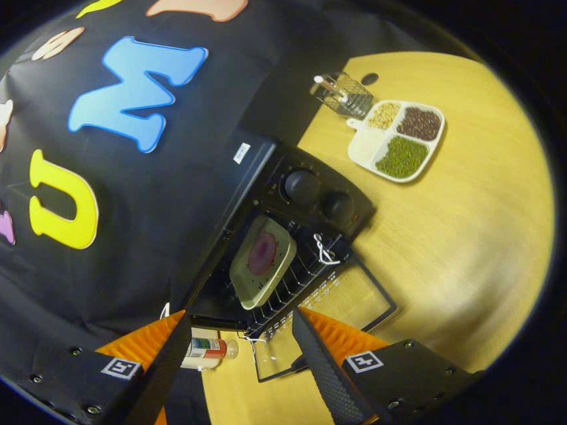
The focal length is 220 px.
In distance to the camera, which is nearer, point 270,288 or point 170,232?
point 270,288

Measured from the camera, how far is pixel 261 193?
0.212 m

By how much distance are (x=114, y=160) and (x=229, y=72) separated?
14.94 inches

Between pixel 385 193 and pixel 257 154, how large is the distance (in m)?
0.199

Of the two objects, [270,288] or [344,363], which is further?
[270,288]

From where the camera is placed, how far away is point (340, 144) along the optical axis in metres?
0.419

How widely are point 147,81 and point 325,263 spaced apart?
558mm

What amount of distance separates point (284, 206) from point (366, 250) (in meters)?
0.145

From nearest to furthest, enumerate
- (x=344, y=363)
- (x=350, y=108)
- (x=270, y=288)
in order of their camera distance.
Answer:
(x=344, y=363), (x=270, y=288), (x=350, y=108)

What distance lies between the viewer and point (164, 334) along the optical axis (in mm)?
87

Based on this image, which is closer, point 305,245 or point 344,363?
point 344,363

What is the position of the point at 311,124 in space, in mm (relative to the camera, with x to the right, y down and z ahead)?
(89, -278, 548)

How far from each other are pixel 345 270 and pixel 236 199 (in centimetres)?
17.1

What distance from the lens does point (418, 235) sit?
0.226 meters

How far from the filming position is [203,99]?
0.407m

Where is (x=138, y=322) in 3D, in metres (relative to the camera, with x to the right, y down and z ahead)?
(-0.574, 0.523, 0.614)

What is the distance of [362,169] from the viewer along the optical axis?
34.7cm

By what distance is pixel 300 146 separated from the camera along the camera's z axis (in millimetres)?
555

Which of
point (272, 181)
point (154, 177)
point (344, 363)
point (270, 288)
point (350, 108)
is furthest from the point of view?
point (154, 177)

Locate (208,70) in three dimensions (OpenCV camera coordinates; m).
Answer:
(-0.148, -0.390, 0.375)

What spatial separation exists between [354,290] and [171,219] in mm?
490

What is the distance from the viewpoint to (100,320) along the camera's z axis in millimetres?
524

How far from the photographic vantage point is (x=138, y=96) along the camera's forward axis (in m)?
0.339
